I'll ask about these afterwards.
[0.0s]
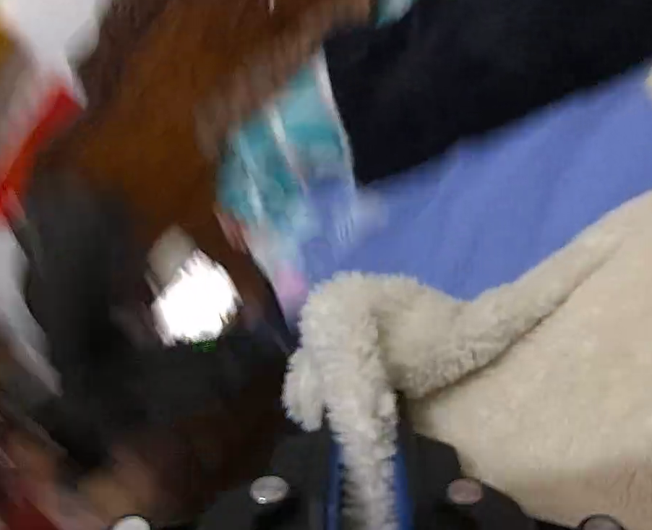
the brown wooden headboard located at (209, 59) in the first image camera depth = 0.872 m
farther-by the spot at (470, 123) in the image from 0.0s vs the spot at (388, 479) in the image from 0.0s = 0.350 m
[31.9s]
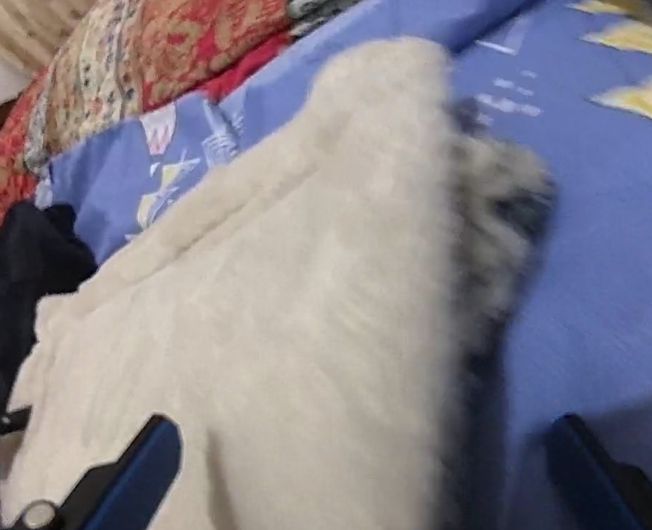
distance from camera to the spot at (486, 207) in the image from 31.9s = 0.118 m
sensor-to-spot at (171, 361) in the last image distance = 0.171 m
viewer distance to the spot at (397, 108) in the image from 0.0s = 0.482 m
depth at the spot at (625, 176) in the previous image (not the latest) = 0.317 m
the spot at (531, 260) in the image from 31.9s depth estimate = 0.129 m
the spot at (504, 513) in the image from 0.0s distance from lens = 0.063 m
